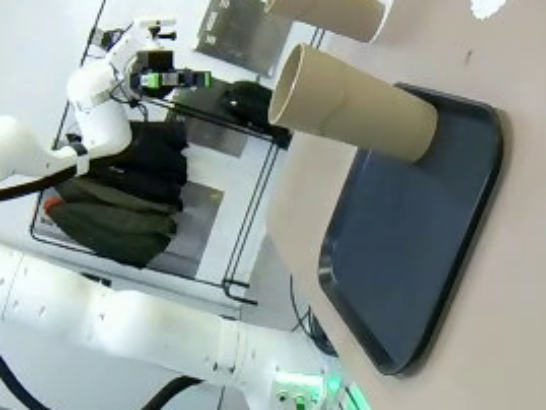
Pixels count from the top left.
### Tell me how far it is between the surface at (490, 268) and the surface at (378, 384). (Unit: centimetres)
approx. 19.2 cm

### Tell me how far it is between the surface at (189, 240) and the surface at (490, 197). (Unit: centimetres)
approx. 417.4 cm

### Tell me how far it is between the surface at (201, 132) and the surface at (51, 228). (Unit: centimetres)
approx. 113.3 cm

### As seen in the photo, which lies farther from the camera: the surface at (189, 240) or the surface at (360, 86)?
the surface at (189, 240)

